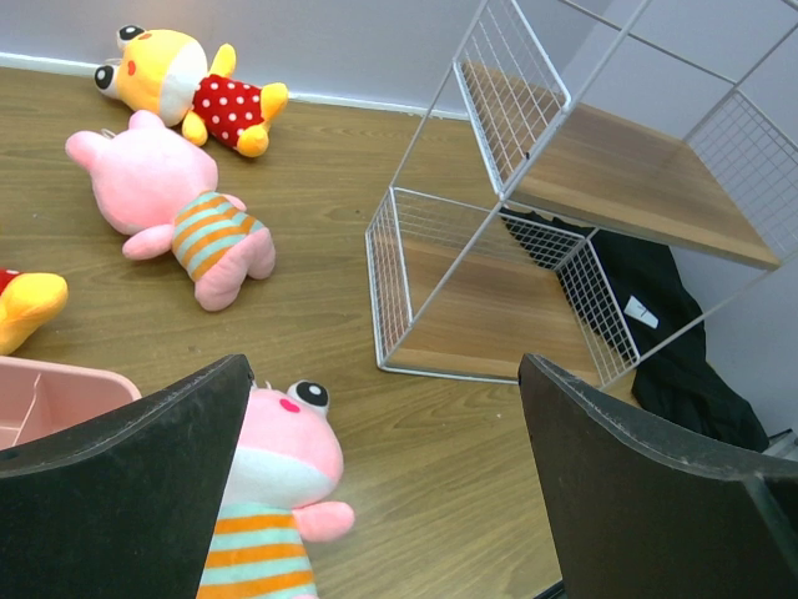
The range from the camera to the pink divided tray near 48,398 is 32.3 cm.
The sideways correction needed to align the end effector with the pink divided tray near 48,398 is 23.0 cm to the left.
